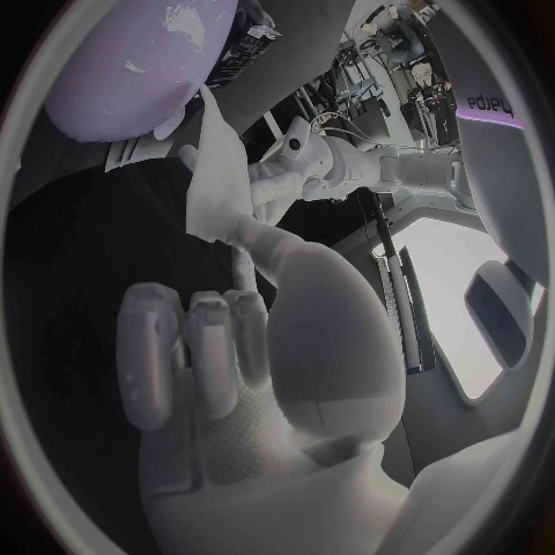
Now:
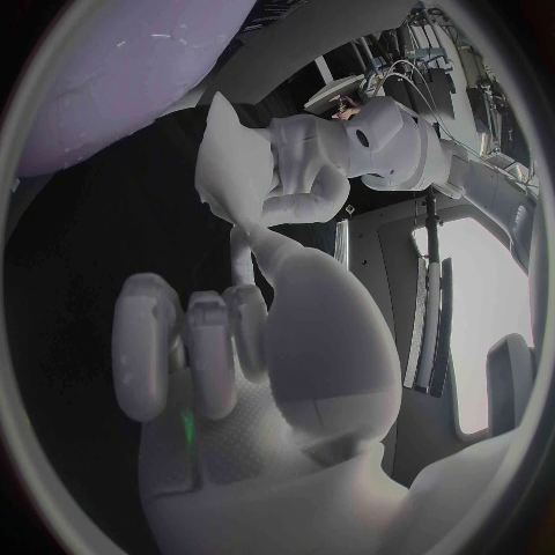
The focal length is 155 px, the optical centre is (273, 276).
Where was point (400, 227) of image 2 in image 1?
[360, 251]
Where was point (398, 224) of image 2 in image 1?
[358, 250]
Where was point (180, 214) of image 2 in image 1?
[150, 265]
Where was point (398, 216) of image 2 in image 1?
[357, 243]
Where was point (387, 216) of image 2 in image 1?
[347, 246]
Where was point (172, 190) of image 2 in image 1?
[142, 242]
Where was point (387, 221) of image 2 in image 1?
[348, 250]
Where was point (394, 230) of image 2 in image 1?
[356, 256]
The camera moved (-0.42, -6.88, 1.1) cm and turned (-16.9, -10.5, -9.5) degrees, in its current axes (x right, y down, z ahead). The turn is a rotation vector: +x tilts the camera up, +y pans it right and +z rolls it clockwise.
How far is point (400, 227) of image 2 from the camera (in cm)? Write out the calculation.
In image 1: (360, 251)
Lens distortion: too large to triangulate
Depth ~ 177.3 cm
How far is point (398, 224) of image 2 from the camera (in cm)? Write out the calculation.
In image 1: (358, 250)
Lens distortion: too large to triangulate
Depth ~ 182.6 cm
